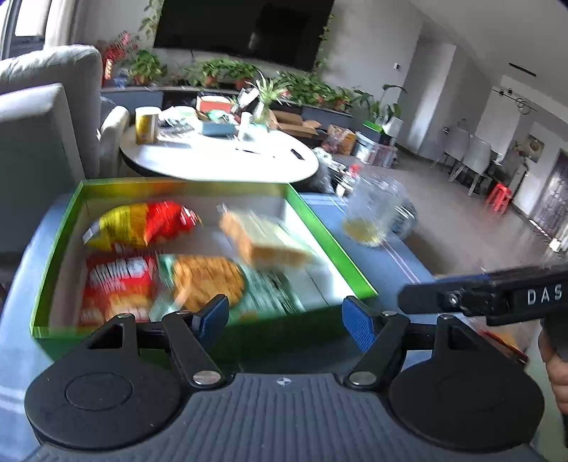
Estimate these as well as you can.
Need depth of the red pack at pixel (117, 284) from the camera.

20.1 cm

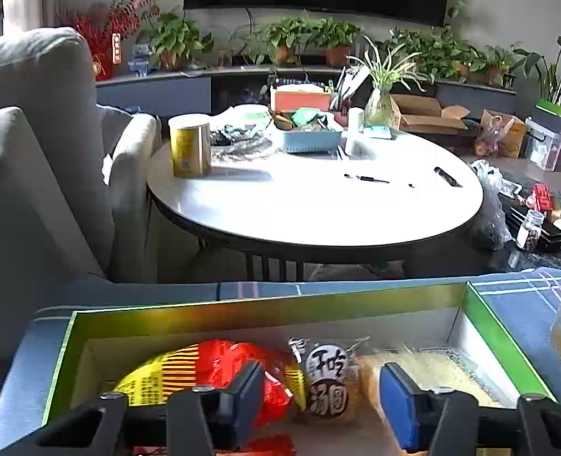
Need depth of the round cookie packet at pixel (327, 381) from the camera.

22.9 cm

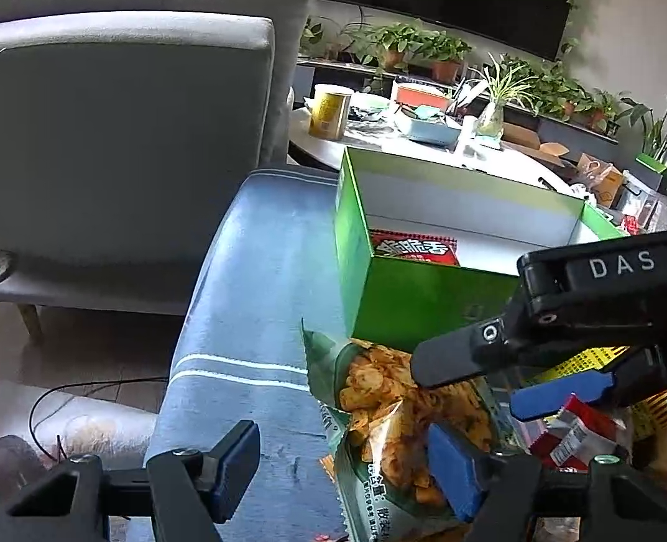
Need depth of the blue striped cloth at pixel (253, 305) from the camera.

30.6 cm

